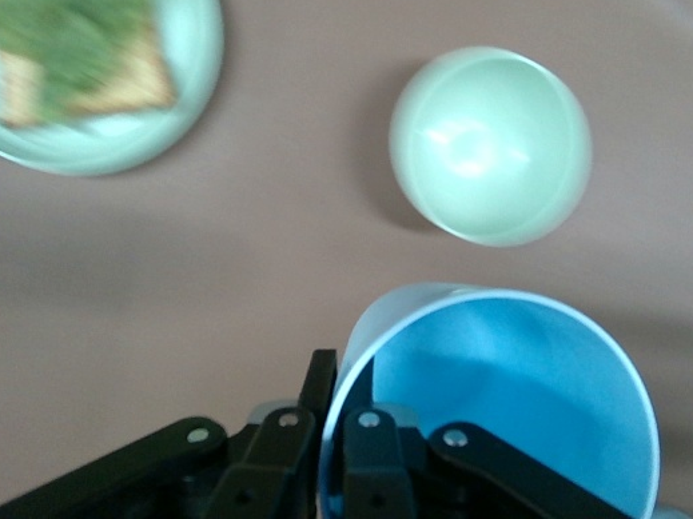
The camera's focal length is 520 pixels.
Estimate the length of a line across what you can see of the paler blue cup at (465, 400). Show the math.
Physical size ≈ 7.9 cm
Edge pixels: (333, 400), (649, 400)
Size in the image = 649 − 333 = 316 px
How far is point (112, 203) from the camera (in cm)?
38.4
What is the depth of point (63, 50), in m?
0.338
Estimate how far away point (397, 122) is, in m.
0.405
